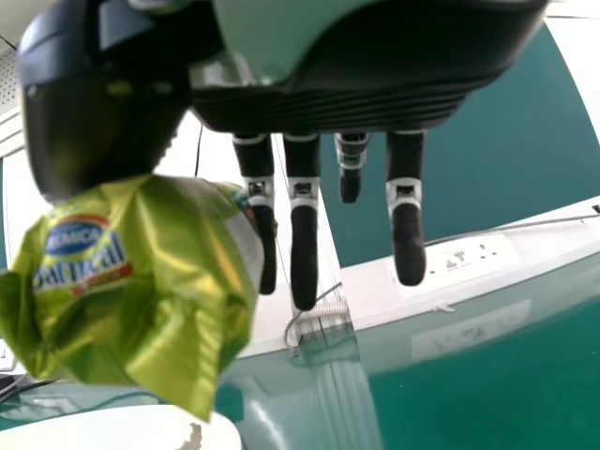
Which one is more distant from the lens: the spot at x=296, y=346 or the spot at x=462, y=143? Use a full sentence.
Looking at the spot at x=296, y=346 and the spot at x=462, y=143, the one further back is the spot at x=462, y=143.
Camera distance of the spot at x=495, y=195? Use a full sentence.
Looking through the camera, the spot at x=495, y=195 is about 0.63 m away.
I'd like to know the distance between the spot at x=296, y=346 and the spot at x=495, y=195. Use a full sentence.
Measured in 3D, the distance from the spot at x=296, y=346 to the spot at x=495, y=195 is 0.45 m.
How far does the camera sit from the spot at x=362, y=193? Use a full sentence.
In camera coordinates, the spot at x=362, y=193 has a depth of 0.65 m.
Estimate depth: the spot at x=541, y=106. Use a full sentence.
The camera is separated from the spot at x=541, y=106 by 0.64 m.
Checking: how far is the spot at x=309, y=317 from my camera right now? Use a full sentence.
The distance from the camera to the spot at x=309, y=317 is 0.58 m.
